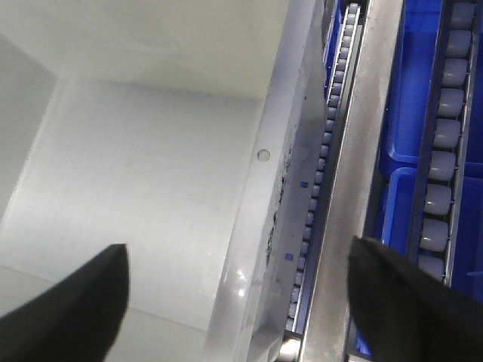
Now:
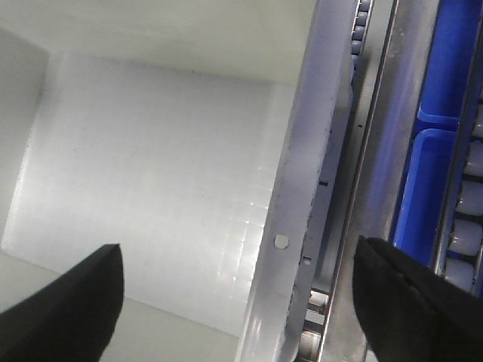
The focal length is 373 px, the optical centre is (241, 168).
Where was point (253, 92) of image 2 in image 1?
[240, 108]
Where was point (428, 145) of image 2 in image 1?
[402, 182]
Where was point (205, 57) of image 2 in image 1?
[199, 75]
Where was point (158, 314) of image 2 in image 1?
[143, 316]
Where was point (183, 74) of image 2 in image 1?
[178, 94]
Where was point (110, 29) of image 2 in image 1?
[117, 48]
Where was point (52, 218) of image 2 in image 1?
[44, 226]
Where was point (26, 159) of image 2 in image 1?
[25, 171]
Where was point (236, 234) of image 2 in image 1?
[223, 236]
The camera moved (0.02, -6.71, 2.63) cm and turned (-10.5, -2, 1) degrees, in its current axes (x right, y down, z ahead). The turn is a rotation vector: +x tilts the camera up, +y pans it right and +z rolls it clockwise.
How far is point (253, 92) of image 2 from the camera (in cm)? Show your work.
In image 1: (240, 108)
Lens distortion: small
Without the rotation = (240, 108) rotated by (10.5, 2, -1) degrees = (252, 35)
Shift in y = 35 - 92 = -57 px
Pixels from centre = 35 - 168 = -133 px
Depth = (focal length * move down - pixels from centre * move ahead) / shift = (373 * (-6.71) - (-133) * 2.63) / (-57) = (-2502.83 - (-349.79)) / (-57) = -2153.04 / (-57) = 37.8 cm
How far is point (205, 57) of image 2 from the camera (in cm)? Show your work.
In image 1: (199, 75)
Lens distortion: small
Without the rotation = (199, 75) rotated by (10.5, 2, -1) degrees = (208, -1)
Shift in y = -1 - 57 = -58 px
Pixels from centre = -1 - 168 = -169 px
Depth = (focal length * move down - pixels from centre * move ahead) / shift = (373 * (-6.71) - (-169) * 2.63) / (-58) = (-2502.83 - (-444.47)) / (-58) = -2058.36 / (-58) = 35.5 cm
